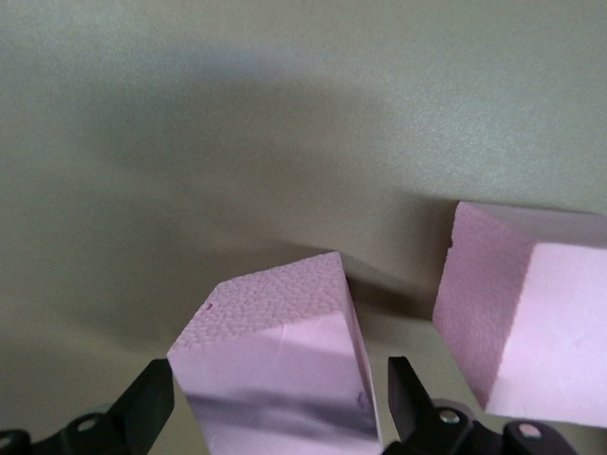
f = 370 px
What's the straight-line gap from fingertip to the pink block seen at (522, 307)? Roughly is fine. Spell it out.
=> ten centimetres
